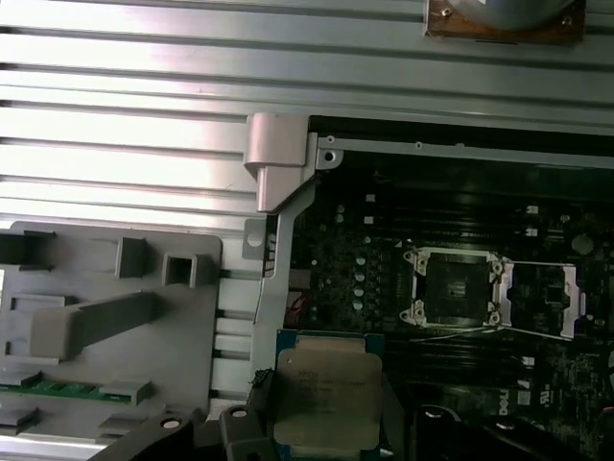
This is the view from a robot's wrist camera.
[request] What is the distance between the camera and the surface at 213,189? In cm, please. Answer in a sentence.
[reply] The camera is 38.7 cm from the surface at 213,189.
[request] What is the distance between the camera and the surface at 44,385? In cm, please. Answer in a sentence.
[reply] The camera is 36.1 cm from the surface at 44,385.
[request] What is the distance between the camera and the surface at 205,376? In cm, please. Answer in a sentence.
[reply] The camera is 37.1 cm from the surface at 205,376.
[request] What is the distance between the camera and the surface at 325,148? In cm, please. Answer in a sentence.
[reply] The camera is 21.6 cm from the surface at 325,148.
[request] What is the distance between the camera and the surface at 287,214? In cm, please. Answer in a sentence.
[reply] The camera is 22.8 cm from the surface at 287,214.
[request] What is the distance between the camera and the surface at 441,282? In cm, please. Answer in a sentence.
[reply] The camera is 35.4 cm from the surface at 441,282.
[request] Can you estimate how far the surface at 441,282 is from the surface at 287,214? In cm, please. Answer in a sentence.
[reply] I get 19.5 cm.
[request] What distance is the surface at 67,409 from the camera at? In cm, please. Tell me briefly.
[reply] Around 37.1 cm.
